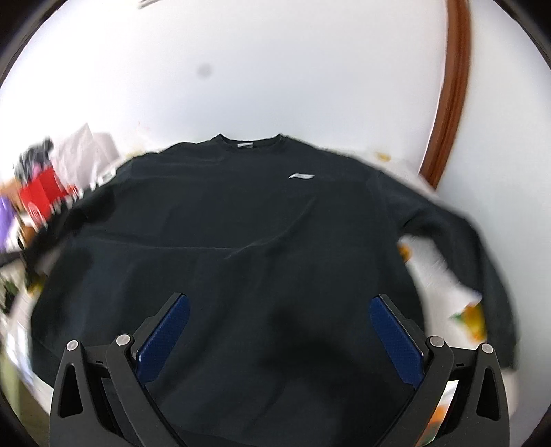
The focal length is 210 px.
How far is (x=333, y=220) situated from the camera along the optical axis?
0.315 metres

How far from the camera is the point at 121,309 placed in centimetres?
18.8

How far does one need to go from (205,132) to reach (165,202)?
0.973ft

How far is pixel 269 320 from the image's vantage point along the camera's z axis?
0.194 metres

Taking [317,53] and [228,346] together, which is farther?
[317,53]

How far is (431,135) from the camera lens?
1.557 feet

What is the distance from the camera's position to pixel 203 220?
1.022 ft

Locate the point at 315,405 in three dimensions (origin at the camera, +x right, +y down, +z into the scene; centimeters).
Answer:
(3.1, 15.0, 13.9)

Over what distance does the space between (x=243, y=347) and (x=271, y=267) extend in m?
0.093

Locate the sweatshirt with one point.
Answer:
[241, 241]

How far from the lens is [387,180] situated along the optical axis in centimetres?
39.6

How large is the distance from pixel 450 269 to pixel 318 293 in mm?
225

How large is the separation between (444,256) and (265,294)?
277mm

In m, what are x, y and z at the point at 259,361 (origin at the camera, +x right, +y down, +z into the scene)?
(-0.018, 0.116, 0.168)

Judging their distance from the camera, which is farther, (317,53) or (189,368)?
(317,53)

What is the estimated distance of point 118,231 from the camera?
292mm

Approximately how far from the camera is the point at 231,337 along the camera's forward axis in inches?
7.11

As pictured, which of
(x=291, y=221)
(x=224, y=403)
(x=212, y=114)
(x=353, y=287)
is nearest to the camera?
(x=224, y=403)
